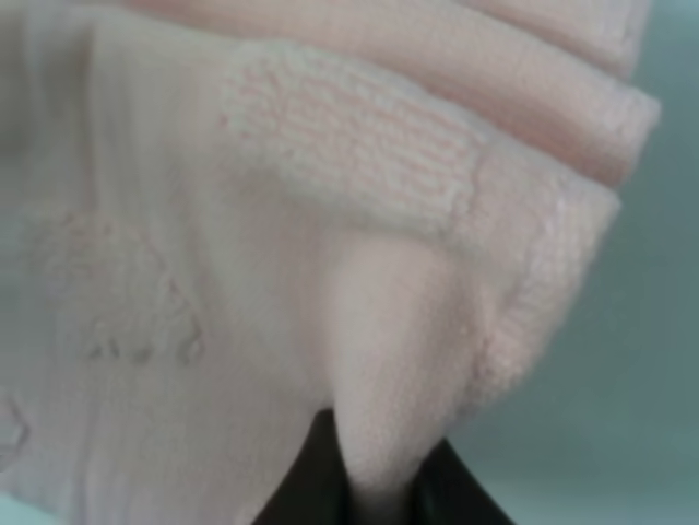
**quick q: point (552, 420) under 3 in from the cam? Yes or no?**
No.

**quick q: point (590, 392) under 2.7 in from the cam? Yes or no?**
No.

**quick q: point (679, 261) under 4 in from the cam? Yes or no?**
No.

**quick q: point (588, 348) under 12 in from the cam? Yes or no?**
Yes.

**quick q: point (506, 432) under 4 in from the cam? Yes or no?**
No.

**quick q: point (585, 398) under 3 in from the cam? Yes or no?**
No.

